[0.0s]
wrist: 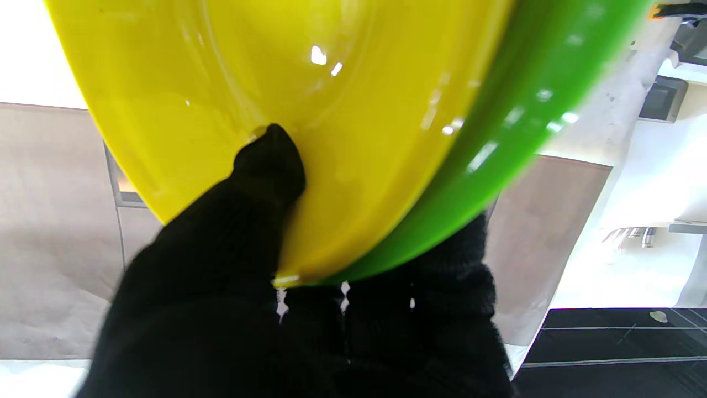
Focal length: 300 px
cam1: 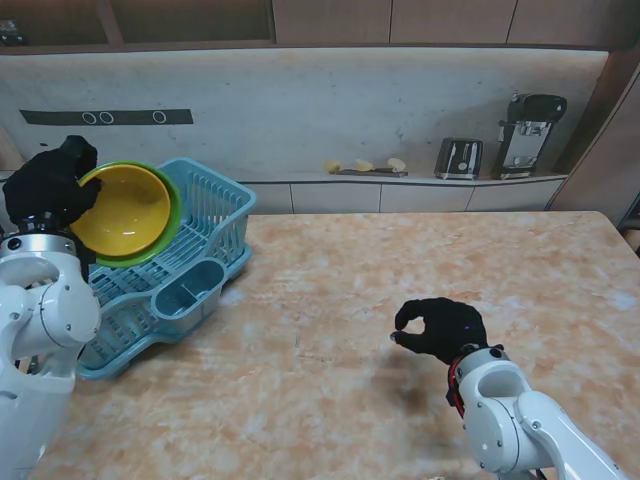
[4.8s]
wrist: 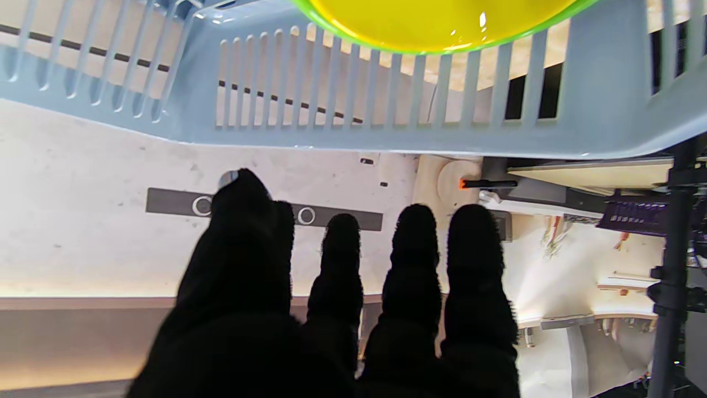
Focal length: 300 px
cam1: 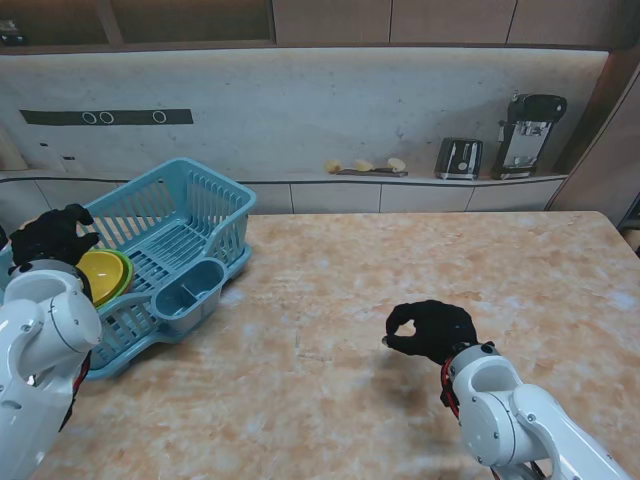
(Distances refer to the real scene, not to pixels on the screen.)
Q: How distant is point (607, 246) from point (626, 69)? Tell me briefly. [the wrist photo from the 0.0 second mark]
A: About 136.0 centimeters.
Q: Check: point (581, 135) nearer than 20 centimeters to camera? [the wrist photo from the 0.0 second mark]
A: No
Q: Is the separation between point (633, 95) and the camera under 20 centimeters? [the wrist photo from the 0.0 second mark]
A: No
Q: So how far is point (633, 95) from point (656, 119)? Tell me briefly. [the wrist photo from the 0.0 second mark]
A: Best guess: 94.7 centimeters.
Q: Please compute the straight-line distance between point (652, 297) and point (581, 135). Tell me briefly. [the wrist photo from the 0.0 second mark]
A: Roughly 167.7 centimeters in a straight line.
